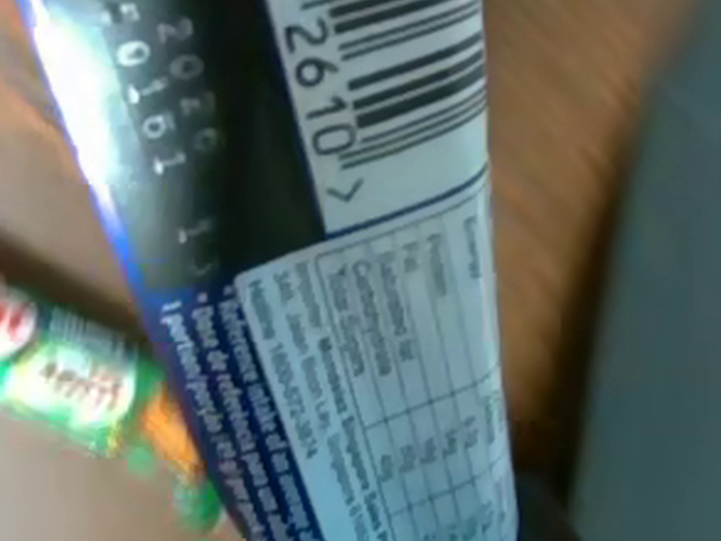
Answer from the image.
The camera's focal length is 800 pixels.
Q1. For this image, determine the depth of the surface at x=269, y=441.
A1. 6.1 centimetres

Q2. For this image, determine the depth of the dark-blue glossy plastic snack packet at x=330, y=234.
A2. 5.7 centimetres

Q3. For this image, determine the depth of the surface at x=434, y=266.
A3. 6.0 centimetres

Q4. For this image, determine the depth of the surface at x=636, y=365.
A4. 22.6 centimetres

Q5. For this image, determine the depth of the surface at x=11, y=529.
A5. 22.4 centimetres

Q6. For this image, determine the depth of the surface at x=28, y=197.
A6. 21.1 centimetres

